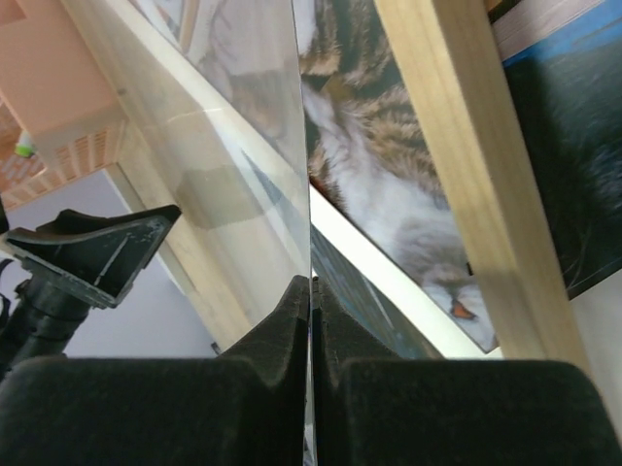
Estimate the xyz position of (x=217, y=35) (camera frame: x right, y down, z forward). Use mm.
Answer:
(-41, -87, 187)

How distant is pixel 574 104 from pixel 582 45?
0.038 feet

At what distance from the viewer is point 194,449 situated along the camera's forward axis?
30 mm

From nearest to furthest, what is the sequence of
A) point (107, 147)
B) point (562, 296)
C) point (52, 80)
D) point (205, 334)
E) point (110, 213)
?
point (562, 296), point (52, 80), point (107, 147), point (110, 213), point (205, 334)

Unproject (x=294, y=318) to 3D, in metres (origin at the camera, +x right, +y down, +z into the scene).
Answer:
(-0.004, 0.021, 0.100)

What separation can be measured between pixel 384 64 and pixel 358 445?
0.113 m

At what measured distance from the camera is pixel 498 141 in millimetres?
96

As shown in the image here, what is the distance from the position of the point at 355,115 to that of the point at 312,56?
0.082ft

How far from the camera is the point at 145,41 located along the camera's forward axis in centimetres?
26.1

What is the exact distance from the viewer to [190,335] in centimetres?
93.1

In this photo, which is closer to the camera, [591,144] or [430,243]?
[591,144]

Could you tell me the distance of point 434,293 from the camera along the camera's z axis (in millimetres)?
161

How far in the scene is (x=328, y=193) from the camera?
0.610ft

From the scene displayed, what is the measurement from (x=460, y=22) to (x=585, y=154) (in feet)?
0.128

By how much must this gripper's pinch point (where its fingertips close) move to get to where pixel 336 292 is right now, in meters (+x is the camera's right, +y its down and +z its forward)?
(0.015, 0.016, 0.086)

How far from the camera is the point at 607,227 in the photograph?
0.094 metres

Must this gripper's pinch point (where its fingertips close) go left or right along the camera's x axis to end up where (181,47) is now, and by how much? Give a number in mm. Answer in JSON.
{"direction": "left", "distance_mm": 69}

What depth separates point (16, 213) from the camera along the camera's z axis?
31.08 inches

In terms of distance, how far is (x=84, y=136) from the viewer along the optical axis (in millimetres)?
385

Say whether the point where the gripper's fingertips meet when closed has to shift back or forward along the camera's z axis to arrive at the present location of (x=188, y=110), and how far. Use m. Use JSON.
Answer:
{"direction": "forward", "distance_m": 0.123}

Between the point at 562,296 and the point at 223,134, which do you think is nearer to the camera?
the point at 562,296

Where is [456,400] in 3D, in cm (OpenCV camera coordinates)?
(1.1, 1.3, 3.2)

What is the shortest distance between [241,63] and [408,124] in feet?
0.302

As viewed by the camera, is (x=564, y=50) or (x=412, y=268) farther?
(x=412, y=268)

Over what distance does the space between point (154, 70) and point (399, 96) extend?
0.702 ft

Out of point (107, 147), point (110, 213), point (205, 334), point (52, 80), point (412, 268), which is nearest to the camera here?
point (412, 268)

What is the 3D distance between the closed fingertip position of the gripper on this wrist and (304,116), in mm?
66
